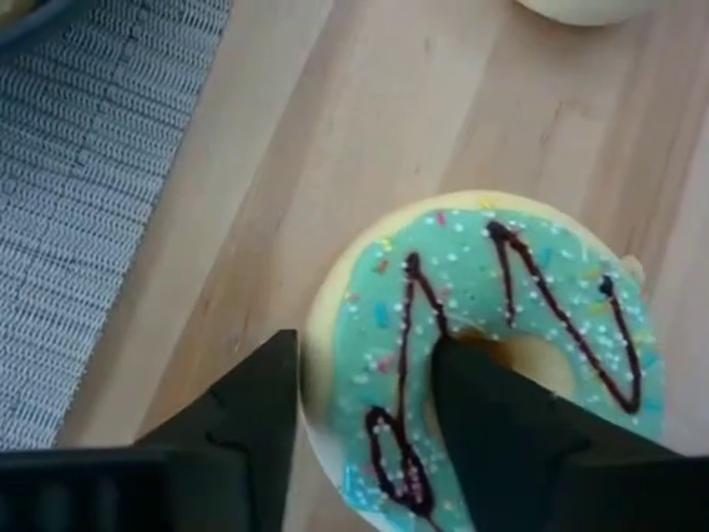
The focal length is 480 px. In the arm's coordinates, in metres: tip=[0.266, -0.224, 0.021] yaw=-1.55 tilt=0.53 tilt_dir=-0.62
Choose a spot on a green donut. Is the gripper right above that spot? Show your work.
Green donut: at (501, 325)
Where the gripper would land: (371, 353)
Gap right in the image ≈ 0.017 m
Gap up in the image ≈ 0.007 m
Image right, in the arm's axes = (cos(yaw), sin(yaw)) = (cos(-1.55), sin(-1.55)) = (0.021, -1.000)
Image up, in the arm's axes = (-sin(yaw), cos(yaw)) = (1.000, 0.021)
Move = gap right × image right + gap up × image up = 0.017 × (0.021, -1.000) + 0.007 × (1.000, 0.021) = (0.007, -0.017) m
Goal = tip + move = (0.266, -0.224) + (0.007, -0.017) = (0.273, -0.241) m
Distance to move = √(0.007² + (-0.017)²) = 0.018 m
Lined up (within 0.02 m)? 0.018 < 0.02, so yes
